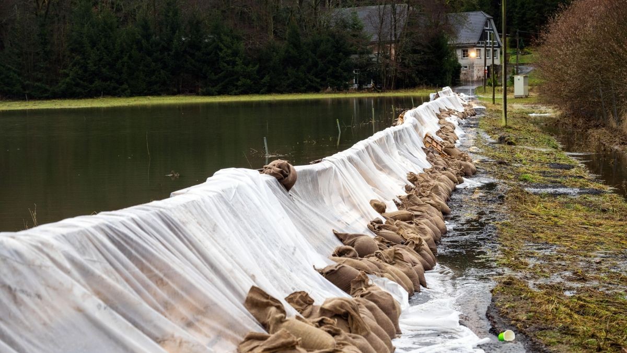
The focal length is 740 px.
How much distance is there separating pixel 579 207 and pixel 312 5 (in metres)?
49.5

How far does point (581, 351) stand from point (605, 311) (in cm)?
93

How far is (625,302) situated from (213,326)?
3.76m

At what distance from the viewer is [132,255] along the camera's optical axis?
4.26 metres

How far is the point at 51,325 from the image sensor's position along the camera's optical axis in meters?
3.53

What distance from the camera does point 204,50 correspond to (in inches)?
2143

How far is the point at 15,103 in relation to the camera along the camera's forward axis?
4925cm

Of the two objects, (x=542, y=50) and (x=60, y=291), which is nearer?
(x=60, y=291)

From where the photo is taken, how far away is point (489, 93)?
4819 cm

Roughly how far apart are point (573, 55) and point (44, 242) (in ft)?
77.7

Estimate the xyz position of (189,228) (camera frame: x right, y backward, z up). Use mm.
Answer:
(-824, -4914, -345)

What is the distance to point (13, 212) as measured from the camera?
40.2 ft

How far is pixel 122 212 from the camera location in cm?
452

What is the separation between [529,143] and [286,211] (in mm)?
15122

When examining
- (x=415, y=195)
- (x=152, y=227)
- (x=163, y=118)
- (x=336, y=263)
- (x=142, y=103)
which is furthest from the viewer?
(x=142, y=103)

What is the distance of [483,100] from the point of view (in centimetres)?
4166

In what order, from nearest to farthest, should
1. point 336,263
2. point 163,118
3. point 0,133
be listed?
point 336,263 < point 0,133 < point 163,118

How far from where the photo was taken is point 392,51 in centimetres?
5519

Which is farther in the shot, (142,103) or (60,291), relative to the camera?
(142,103)

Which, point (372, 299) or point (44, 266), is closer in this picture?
point (44, 266)

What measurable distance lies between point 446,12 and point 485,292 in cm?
5483

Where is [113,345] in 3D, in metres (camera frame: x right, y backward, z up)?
(-1.00, -3.68, -0.84)

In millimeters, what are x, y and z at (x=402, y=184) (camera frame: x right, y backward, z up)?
(1363, -11344, -129)
